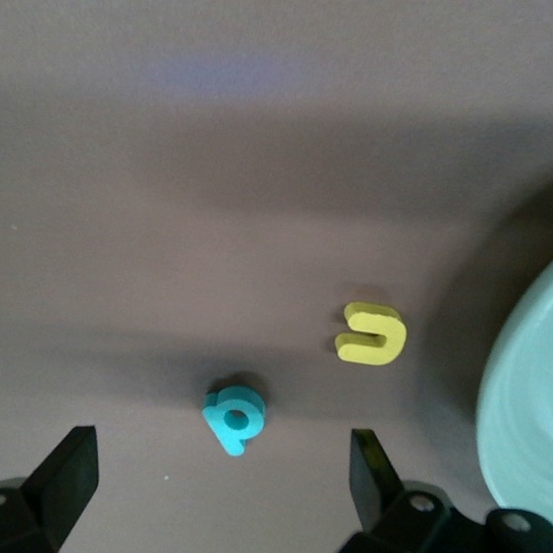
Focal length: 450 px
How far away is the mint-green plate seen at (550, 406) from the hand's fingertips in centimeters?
13.4 centimetres
